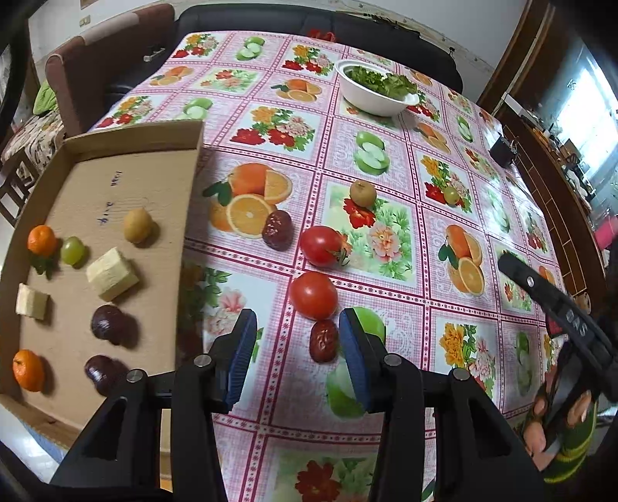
Input: Is the small brown fruit at [362, 193] less broad than 4.4 centimetres? (Y/N)
Output: Y
Input: Relative to the photo, should the small brown fruit at [362, 193] be pushed down or up so it arrives at the tomato at [313, 295]?
Output: Down
Input: What is the camera-frame offset (left/right, up/down, forward/back) of the dark date at [323, 340] relative to the tomato at [313, 295]?
Output: Right 0.7 centimetres, then down 3.0 centimetres, then back 0.4 centimetres
